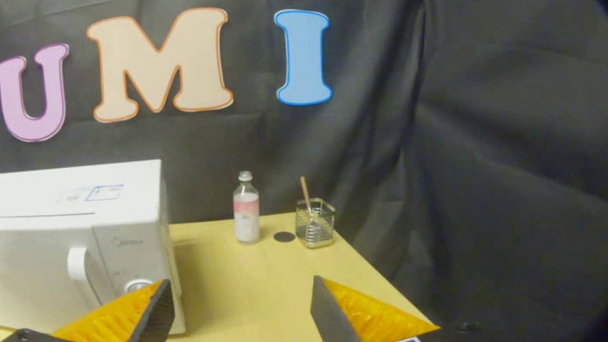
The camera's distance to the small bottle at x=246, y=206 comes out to 61 centimeters.
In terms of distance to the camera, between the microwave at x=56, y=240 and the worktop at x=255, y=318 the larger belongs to the worktop.
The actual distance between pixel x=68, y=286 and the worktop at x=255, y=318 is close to 30 centimeters.
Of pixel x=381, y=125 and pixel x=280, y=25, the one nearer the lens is pixel x=280, y=25.
